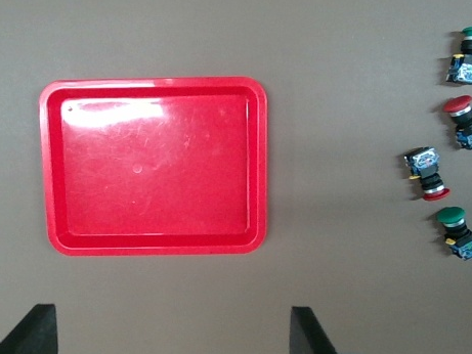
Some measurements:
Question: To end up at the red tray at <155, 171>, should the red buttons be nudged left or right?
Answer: left

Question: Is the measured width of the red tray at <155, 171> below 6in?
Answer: no

